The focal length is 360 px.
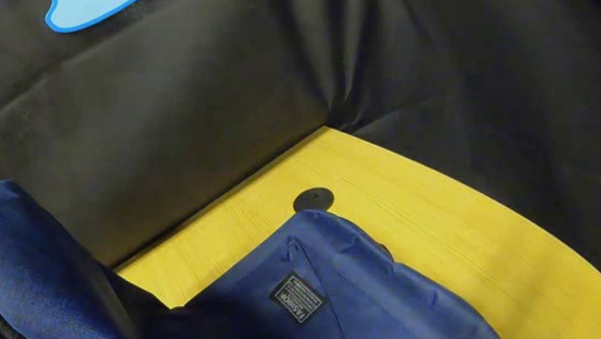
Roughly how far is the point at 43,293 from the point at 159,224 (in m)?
0.37

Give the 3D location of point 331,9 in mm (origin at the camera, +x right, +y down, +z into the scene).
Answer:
(64, -238, 420)

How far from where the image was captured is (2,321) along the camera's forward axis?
65 millimetres

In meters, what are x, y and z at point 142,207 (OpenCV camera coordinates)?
(-0.198, 0.053, 0.398)

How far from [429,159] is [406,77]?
0.14 m

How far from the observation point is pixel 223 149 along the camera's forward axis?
17.42 inches

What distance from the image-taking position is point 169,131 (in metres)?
0.38

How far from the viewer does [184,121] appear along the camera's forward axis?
386 millimetres

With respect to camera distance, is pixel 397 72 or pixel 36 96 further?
pixel 397 72

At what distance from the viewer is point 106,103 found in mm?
317

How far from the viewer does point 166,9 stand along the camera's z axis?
0.32 m

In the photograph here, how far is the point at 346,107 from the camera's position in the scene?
0.53 m

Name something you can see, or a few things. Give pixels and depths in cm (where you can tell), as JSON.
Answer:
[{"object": "counter", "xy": [546, 306]}, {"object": "black cloth wall", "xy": [220, 65], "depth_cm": 38.4}]

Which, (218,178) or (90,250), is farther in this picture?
(218,178)

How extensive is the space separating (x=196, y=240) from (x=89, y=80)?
0.863 ft

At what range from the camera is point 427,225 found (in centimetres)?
35.2

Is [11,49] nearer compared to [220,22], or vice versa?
[11,49]

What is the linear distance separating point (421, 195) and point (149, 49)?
34.5 cm
